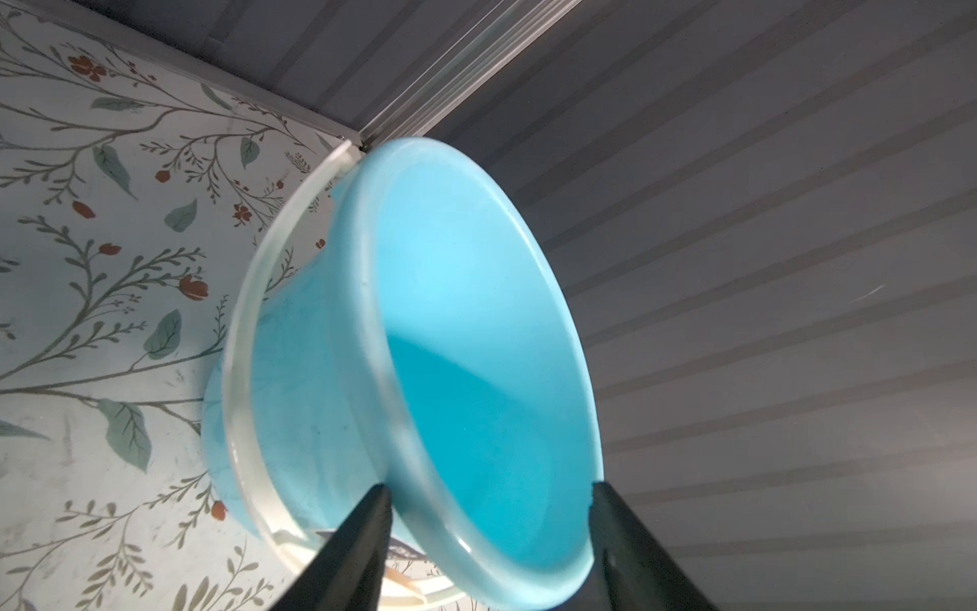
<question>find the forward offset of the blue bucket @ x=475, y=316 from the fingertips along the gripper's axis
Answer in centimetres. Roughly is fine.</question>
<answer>Roughly 14 cm ahead of the tips.</answer>
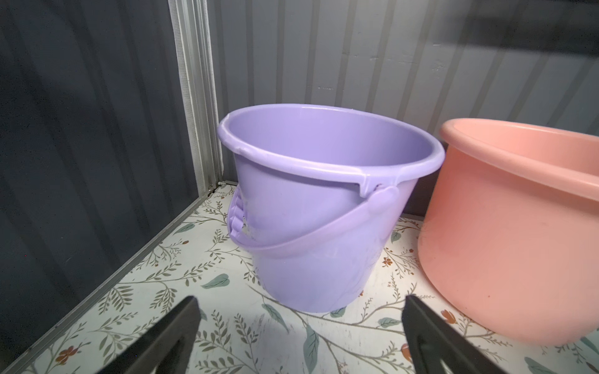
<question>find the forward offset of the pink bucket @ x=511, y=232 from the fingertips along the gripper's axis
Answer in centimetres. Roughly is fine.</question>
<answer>Roughly 8 cm ahead of the tips.</answer>
